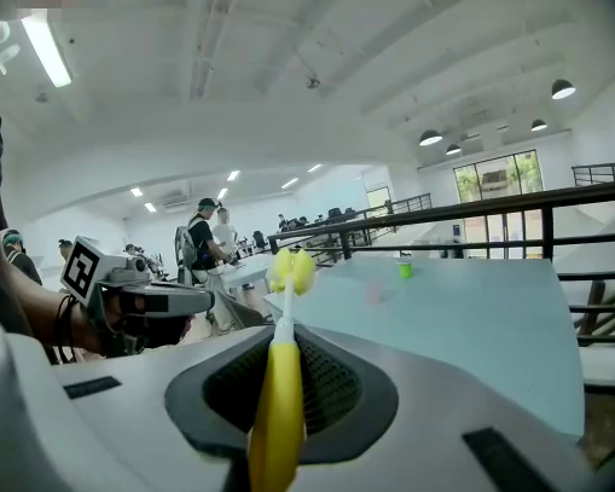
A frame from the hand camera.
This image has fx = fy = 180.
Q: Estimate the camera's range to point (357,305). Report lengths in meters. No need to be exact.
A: 0.71
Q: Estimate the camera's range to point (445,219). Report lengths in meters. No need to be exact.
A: 0.93
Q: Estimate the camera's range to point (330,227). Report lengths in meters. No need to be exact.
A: 1.66
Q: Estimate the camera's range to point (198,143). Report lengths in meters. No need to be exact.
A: 2.13
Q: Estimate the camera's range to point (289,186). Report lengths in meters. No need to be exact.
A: 5.48
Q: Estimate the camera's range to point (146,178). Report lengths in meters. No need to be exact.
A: 1.76
